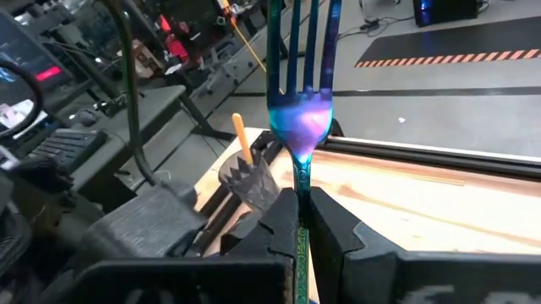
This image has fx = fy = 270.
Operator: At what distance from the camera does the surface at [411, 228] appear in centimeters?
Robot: The surface at [411, 228] sits 39.7 cm from the camera.
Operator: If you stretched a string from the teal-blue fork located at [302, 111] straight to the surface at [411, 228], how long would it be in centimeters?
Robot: The Euclidean distance from the teal-blue fork located at [302, 111] to the surface at [411, 228] measures 36.9 cm.
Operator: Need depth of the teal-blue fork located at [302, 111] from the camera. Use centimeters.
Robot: The teal-blue fork located at [302, 111] sits 10.4 cm from the camera.
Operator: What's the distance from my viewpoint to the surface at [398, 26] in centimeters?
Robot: From the viewpoint of this photo, the surface at [398, 26] is 286.8 cm away.
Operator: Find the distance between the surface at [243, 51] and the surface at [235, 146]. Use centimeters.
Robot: The surface at [243, 51] and the surface at [235, 146] are 383.4 cm apart.
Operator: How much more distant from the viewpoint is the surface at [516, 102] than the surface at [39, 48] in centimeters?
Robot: The depth gap between the surface at [39, 48] and the farther surface at [516, 102] is 85.4 cm.
